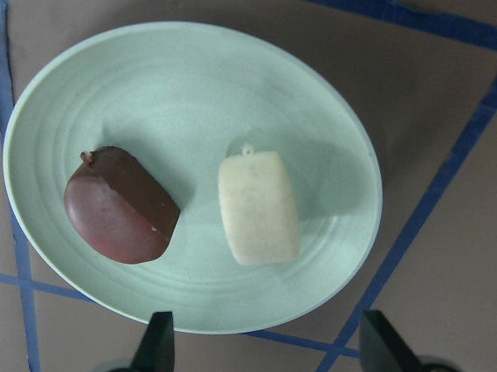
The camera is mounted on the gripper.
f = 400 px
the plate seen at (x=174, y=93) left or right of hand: Left
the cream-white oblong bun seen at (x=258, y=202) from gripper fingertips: 6.0 centimeters
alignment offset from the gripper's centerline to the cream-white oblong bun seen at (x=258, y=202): Left 0.1 centimeters, up 4.5 centimeters
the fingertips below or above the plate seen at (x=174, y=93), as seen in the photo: Below
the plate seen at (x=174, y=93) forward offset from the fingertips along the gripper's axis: 5.4 centimeters
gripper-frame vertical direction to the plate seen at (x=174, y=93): Up
